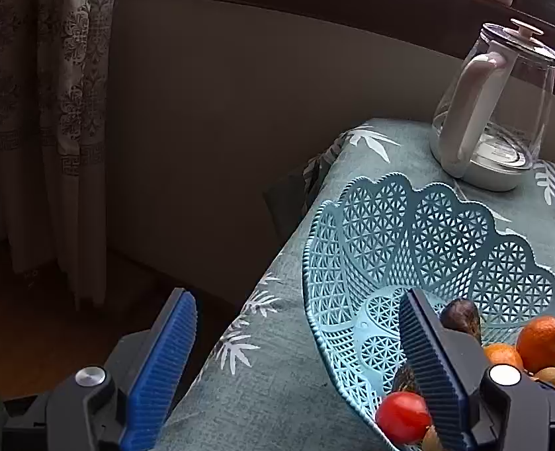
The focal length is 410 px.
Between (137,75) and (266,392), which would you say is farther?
(137,75)

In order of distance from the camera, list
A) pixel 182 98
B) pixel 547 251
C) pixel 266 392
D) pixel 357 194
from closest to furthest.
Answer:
1. pixel 266 392
2. pixel 357 194
3. pixel 547 251
4. pixel 182 98

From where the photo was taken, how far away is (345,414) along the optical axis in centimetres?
20.6

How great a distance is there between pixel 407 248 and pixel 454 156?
0.631 feet

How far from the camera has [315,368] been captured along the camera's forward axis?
23.0 centimetres

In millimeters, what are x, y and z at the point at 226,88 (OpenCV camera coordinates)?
(-102, -268, 765)

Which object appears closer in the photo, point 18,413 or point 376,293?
point 18,413

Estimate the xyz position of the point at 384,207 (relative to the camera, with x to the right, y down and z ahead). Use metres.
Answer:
(0.075, -0.012, 0.280)

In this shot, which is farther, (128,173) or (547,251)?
(128,173)

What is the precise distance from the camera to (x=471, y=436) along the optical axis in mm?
64

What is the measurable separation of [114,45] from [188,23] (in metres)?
0.208

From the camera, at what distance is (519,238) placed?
0.921ft

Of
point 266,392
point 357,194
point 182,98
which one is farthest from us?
point 182,98

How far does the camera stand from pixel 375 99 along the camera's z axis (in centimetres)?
67.6

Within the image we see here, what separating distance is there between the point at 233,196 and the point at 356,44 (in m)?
0.422

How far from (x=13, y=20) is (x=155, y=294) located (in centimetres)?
82.1

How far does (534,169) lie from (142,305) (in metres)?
1.013

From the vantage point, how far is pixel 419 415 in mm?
168

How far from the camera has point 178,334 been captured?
4.14 inches

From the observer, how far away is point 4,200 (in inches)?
34.96

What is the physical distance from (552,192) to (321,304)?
17.83 inches

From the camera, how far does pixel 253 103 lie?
0.762m

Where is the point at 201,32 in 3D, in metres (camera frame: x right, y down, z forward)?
(-0.152, -0.373, 0.723)
